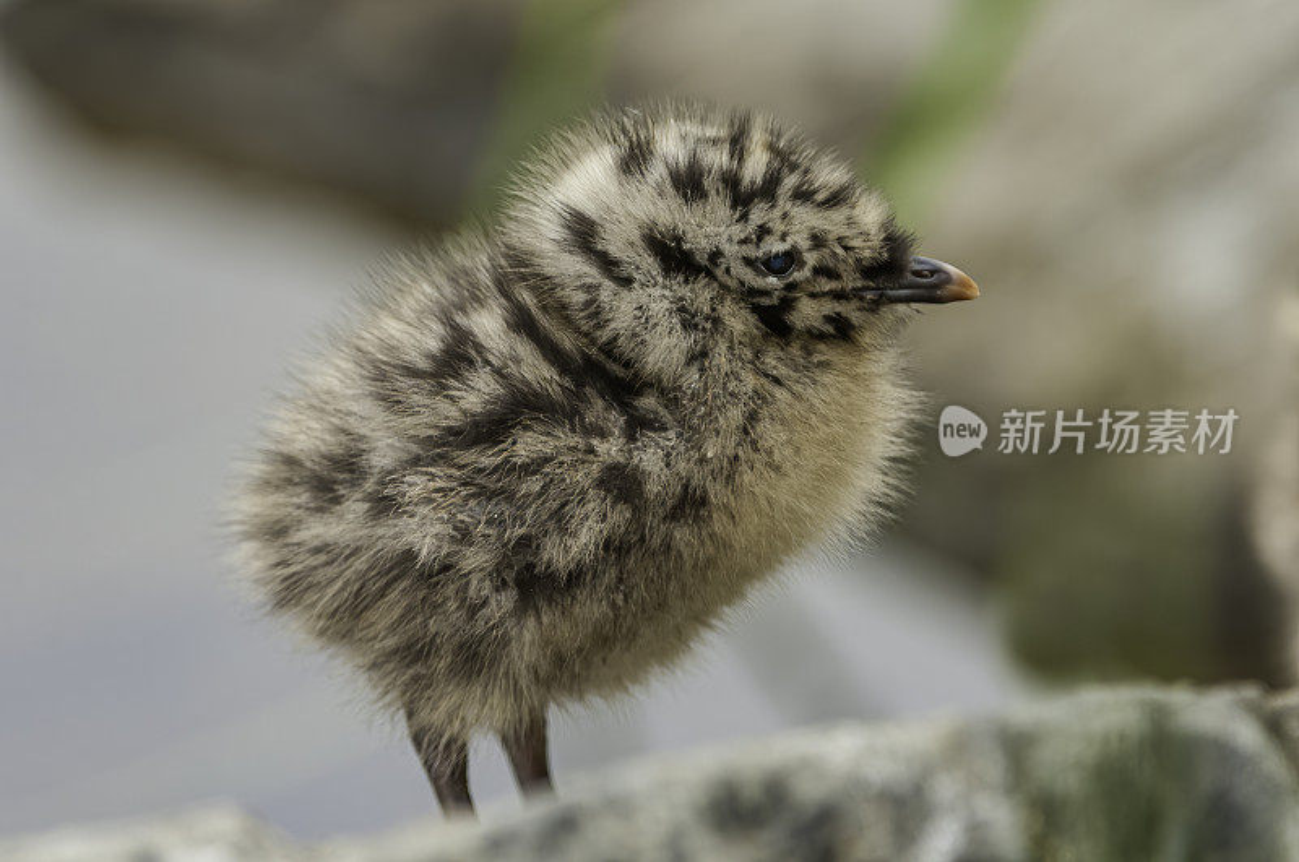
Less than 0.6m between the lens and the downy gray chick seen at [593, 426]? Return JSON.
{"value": true}
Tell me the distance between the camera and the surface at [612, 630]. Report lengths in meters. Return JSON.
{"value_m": 0.373}
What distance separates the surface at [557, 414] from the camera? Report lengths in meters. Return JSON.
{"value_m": 0.370}
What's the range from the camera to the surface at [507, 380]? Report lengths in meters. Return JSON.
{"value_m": 0.371}
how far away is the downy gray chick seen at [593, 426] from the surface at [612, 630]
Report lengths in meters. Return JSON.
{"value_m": 0.035}
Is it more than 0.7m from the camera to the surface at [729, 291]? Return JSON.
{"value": false}
